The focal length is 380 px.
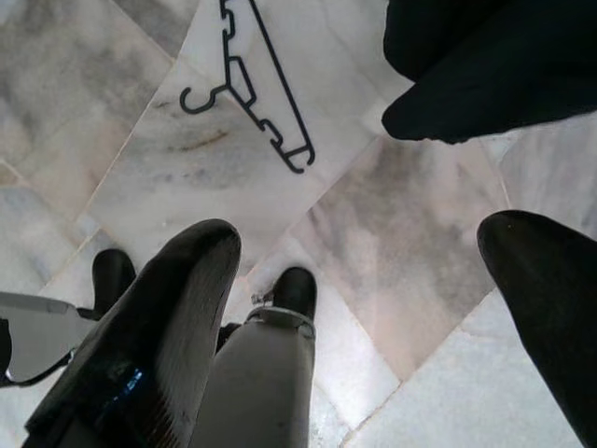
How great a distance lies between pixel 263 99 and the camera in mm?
628

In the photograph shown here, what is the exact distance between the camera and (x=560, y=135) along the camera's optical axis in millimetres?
609

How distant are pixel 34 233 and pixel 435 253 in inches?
26.63

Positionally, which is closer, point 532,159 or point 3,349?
point 3,349

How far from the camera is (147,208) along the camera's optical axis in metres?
0.635

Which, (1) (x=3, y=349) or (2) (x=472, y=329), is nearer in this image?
(1) (x=3, y=349)

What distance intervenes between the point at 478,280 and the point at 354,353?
0.232 metres

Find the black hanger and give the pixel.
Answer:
[251, 88]

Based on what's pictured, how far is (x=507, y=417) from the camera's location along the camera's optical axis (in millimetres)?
604

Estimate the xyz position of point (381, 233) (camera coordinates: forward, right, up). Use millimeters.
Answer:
(615, 133, -20)

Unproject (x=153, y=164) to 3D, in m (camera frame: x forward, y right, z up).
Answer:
(0.637, -0.249, 0.097)

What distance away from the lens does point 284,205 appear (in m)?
0.623

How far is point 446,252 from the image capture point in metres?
0.610

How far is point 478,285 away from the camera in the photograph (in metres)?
0.607

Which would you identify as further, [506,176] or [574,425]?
[506,176]

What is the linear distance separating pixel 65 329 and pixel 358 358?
16.51 inches

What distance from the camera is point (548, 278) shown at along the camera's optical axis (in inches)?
2.96

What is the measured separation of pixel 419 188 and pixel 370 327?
240mm
